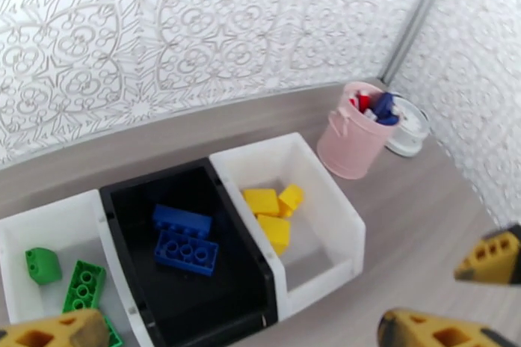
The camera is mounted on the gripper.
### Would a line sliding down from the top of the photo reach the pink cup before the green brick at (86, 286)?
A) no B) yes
B

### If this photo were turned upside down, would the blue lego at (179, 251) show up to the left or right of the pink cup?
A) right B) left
A

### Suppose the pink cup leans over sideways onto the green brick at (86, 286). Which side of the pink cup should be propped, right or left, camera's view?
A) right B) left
B

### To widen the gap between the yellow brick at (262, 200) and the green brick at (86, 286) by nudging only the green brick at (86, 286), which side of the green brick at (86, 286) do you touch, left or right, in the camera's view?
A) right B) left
A

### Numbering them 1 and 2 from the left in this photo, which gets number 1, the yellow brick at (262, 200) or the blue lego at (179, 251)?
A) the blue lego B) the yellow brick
A

